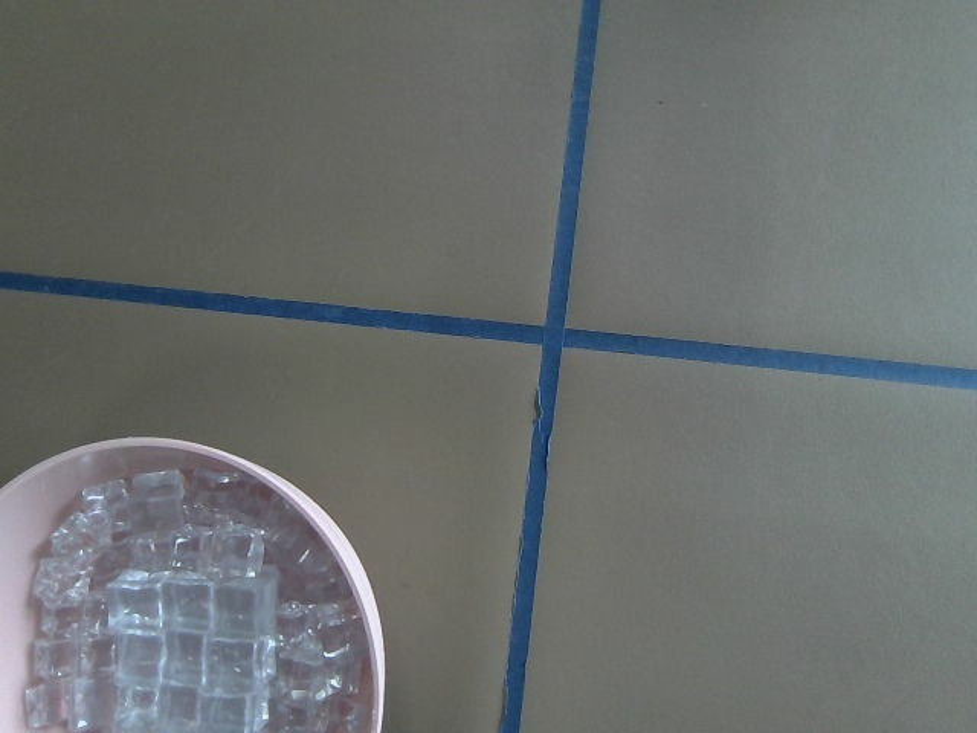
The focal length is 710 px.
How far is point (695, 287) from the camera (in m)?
0.375
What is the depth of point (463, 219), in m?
0.388
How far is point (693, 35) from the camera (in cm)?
38.4
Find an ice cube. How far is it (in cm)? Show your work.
Location: (188, 594)
Endpoints: (187, 573), (187, 628)
Apparent size = 628 − 573 = 55 px
Physical size ≈ 2.5 cm
Distance from the camera = focal length × physical size ÷ apparent size = 710 × 2.5 ÷ 55 = 32.3 cm
